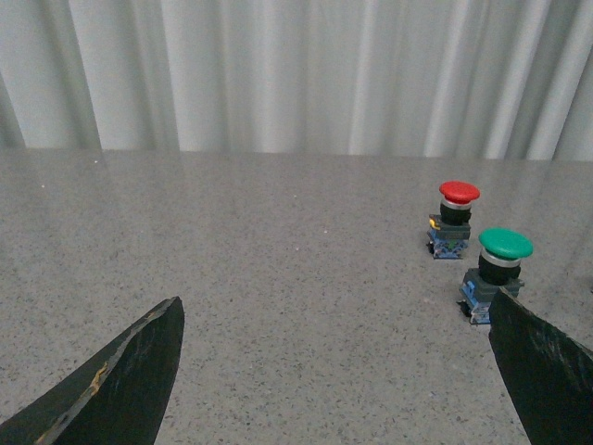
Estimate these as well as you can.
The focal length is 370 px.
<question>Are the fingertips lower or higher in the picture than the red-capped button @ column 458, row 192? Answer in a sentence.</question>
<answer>The fingertips are lower in the picture.</answer>
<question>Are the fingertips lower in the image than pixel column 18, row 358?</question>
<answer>No.</answer>
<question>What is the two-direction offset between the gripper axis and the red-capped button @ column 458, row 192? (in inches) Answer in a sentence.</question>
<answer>It's 5.8 in right and 3.1 in down.</answer>
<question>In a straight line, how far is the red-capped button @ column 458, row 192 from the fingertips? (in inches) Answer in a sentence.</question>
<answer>It measures 11.8 in.</answer>
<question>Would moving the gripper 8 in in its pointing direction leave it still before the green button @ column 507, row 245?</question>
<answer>No.</answer>
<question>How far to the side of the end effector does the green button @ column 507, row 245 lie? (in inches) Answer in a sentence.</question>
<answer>It's 5.9 in right.</answer>
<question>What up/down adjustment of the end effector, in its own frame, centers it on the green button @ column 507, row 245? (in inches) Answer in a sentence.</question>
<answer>The gripper should go 3.2 in down.</answer>
